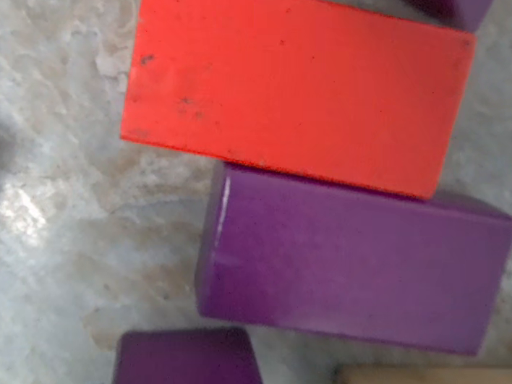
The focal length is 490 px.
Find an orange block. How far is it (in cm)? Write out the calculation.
Position in the image: (269, 79)
Edges: (134, 49), (454, 119)
Apparent size = sqrt((454 - 134)**2 + (119 - 49)**2) = 328 px
Physical size ~ 5.8 cm
Depth = focal length * physical size / apparent size = 490 * 5.8 / 328 = 8.7 cm
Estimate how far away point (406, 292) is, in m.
0.094
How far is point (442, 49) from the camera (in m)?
0.084
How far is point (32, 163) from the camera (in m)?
0.098
